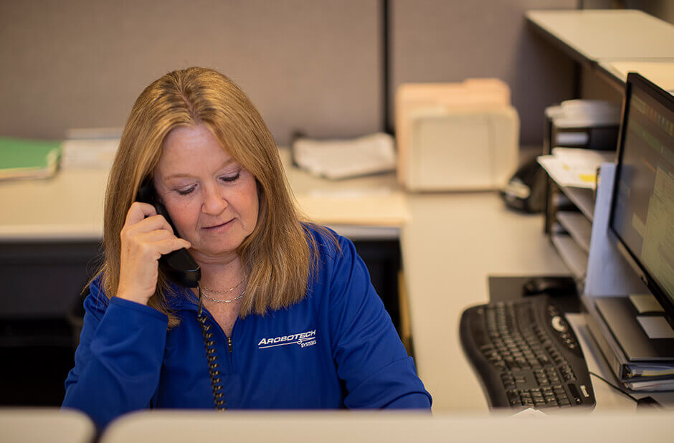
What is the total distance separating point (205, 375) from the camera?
3.39 feet

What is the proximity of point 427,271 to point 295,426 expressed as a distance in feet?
4.17

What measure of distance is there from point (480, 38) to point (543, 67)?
236 millimetres

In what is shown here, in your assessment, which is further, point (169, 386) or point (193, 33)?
point (193, 33)

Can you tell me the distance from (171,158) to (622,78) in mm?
839

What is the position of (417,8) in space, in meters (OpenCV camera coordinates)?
(0.27, -0.70, 2.26)

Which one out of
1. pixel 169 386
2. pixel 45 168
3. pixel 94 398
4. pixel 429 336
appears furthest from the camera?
pixel 45 168

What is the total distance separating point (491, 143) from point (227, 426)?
1.77 meters

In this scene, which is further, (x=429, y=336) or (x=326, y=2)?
(x=326, y=2)

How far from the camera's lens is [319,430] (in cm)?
34

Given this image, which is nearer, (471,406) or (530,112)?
(471,406)

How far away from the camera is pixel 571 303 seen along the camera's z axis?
1.42 m

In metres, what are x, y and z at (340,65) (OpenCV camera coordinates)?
(0.01, -0.53, 2.34)

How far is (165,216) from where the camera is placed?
1.05m

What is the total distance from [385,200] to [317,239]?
0.84m

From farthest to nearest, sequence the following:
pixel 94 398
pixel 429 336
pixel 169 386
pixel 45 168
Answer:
pixel 45 168 → pixel 429 336 → pixel 169 386 → pixel 94 398

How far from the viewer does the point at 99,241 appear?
1.87 metres

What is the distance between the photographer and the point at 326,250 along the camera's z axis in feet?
3.67

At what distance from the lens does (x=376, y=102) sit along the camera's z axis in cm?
238

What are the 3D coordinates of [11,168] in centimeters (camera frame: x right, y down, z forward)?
(-103, -17, 216)

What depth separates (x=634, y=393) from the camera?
42.2 inches

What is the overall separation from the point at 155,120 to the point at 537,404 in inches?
28.1

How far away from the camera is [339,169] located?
2.15m
